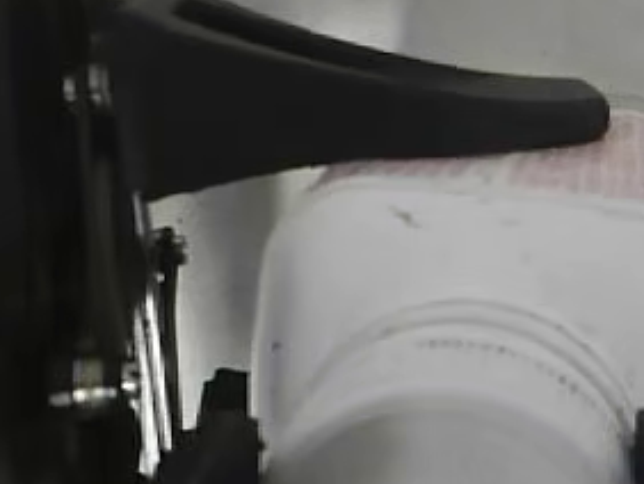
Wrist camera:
the surface at (453, 218) camera depth ... 12.5 cm
the surface at (222, 466) camera depth ... 10.5 cm
the surface at (546, 215) camera depth ... 12.4 cm
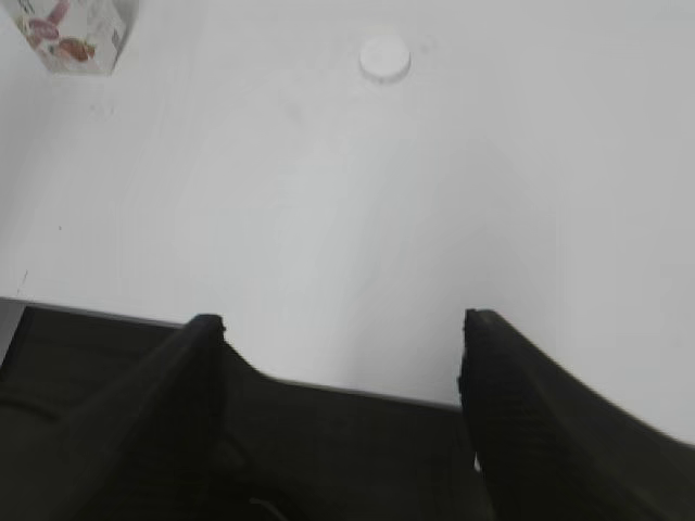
the surface at (331, 53) camera depth ... 42.6 cm
the surface at (671, 49) camera depth ... 41.1 cm
the surface at (488, 121) camera depth ... 39.5 cm
